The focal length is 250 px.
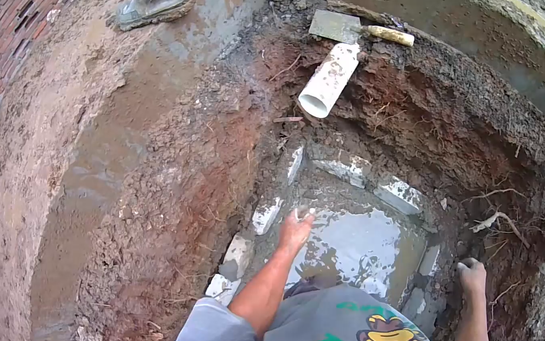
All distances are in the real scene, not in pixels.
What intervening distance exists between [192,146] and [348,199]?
810mm

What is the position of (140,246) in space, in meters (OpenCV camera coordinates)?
(-0.327, 0.176, 0.524)

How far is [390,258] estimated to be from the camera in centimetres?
104.3

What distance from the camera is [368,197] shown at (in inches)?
43.90

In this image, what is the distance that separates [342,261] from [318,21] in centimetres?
100.3

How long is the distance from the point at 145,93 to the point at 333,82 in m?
0.443

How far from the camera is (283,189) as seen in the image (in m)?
1.092

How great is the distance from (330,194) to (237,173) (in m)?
0.547

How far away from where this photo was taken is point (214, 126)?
628 mm

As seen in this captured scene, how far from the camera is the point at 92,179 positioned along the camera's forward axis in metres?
0.417

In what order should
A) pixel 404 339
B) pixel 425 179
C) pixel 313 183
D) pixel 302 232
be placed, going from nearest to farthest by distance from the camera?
pixel 404 339 < pixel 302 232 < pixel 425 179 < pixel 313 183

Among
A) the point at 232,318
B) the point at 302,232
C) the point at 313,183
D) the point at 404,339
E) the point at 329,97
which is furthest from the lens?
the point at 313,183

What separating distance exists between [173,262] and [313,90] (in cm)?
60.1

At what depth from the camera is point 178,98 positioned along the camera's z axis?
55.6 centimetres

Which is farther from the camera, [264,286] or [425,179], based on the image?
[425,179]

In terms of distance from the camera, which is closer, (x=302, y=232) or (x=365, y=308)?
(x=365, y=308)

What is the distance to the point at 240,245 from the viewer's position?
988 millimetres

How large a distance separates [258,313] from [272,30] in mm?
735

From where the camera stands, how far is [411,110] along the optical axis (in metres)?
0.707

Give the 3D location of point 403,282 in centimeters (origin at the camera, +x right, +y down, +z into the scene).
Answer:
(61.7, 51.9, 96.4)

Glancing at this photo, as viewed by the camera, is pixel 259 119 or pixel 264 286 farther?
pixel 259 119

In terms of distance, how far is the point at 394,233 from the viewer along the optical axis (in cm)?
106.9

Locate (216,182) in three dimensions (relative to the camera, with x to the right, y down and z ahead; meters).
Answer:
(-0.163, 0.033, 0.715)
